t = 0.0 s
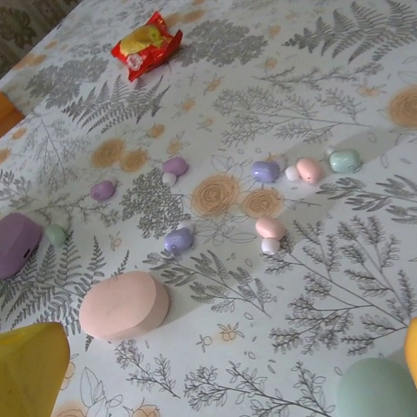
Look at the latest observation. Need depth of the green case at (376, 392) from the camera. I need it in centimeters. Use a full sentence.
Measured from the camera, the green case at (376, 392) is 15.3 centimeters away.

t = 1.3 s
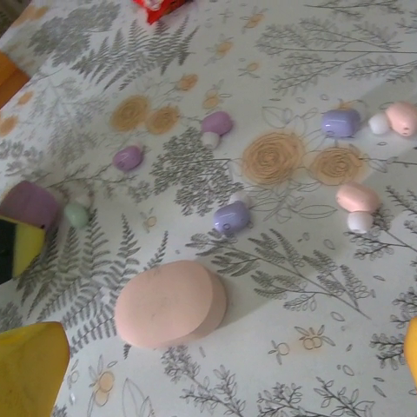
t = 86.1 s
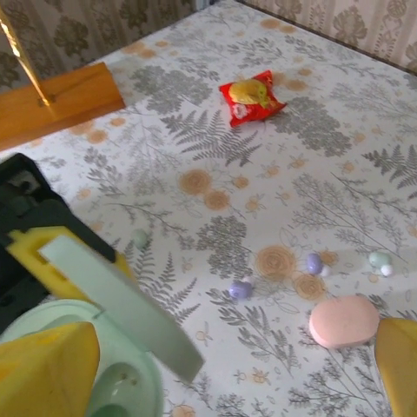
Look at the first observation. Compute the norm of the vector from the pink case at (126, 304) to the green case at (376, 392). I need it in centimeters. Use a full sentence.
The estimated distance from the green case at (376, 392) to the pink case at (126, 304) is 15.1 centimeters.

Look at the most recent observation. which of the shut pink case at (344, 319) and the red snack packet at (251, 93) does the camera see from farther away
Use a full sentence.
Between the shut pink case at (344, 319) and the red snack packet at (251, 93), the more distant from the lens is the red snack packet.

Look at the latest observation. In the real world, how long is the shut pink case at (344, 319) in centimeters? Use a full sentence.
The physical length of the shut pink case at (344, 319) comes to roughly 6.3 centimeters.

